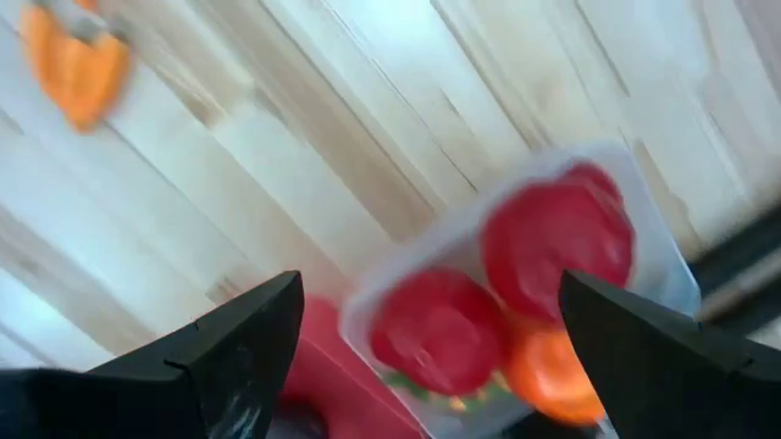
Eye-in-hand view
Say whether the arm needs to shift left or right to align with the red tomato near x=437, y=337.
Options: right | left
right
How far must the jaws travel forward to reach the level of the red tomato near x=437, y=337?
Options: 6.9 cm | 12.7 cm
6.9 cm
I'd like to know the vertical offset, gripper frame, from my fingers' line to the red tomato near x=437, y=337.
Options: 6.8 cm down | 6.8 cm up
6.8 cm down
